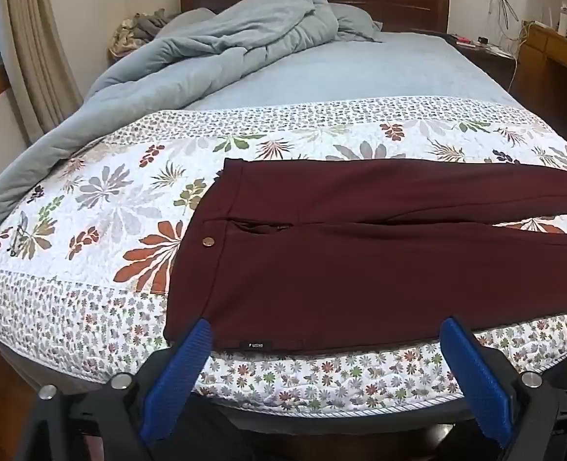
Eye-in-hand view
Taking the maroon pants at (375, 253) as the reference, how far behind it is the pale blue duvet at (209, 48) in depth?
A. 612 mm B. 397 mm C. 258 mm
A
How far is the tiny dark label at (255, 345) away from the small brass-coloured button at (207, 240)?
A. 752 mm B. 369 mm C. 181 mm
C
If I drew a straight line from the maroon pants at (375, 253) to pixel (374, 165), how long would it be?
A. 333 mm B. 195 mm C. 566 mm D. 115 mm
B
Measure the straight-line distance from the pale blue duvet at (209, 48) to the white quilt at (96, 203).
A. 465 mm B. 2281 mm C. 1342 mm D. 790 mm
D
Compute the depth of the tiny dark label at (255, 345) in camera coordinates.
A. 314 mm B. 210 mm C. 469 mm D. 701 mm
A
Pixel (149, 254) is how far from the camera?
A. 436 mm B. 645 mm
A
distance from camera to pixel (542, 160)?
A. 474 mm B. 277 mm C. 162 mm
A
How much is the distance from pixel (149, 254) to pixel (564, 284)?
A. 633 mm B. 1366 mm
A
